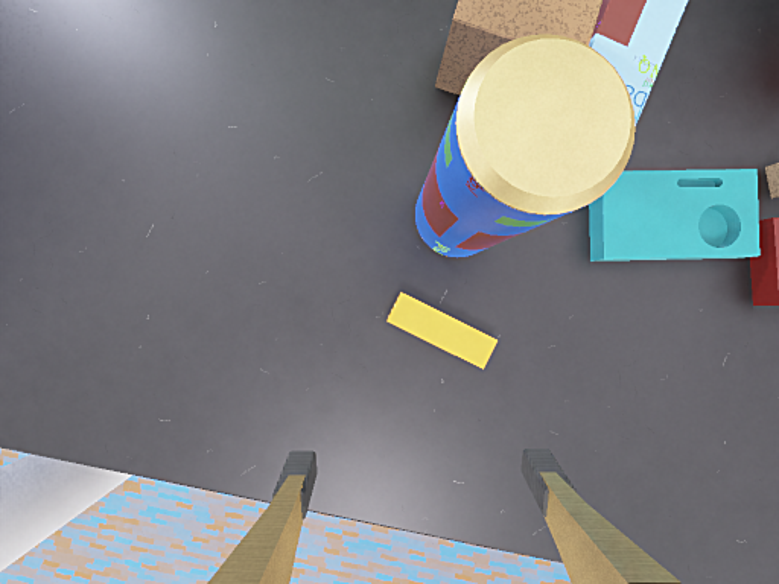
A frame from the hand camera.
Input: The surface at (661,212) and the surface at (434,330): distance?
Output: 155 mm
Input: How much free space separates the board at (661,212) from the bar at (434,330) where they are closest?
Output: 80 mm
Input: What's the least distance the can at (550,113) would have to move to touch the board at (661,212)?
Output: 60 mm
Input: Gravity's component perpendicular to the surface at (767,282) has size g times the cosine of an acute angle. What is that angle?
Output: 90°
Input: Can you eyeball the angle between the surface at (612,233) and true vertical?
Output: 89°
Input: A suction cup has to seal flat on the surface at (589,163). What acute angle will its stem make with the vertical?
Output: 0°
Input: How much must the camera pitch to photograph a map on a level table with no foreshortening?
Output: 2°
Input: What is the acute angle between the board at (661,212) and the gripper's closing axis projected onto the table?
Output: 1°
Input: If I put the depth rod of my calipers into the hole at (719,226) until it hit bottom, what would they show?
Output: 9 mm
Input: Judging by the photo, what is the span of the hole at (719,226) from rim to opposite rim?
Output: 27 mm
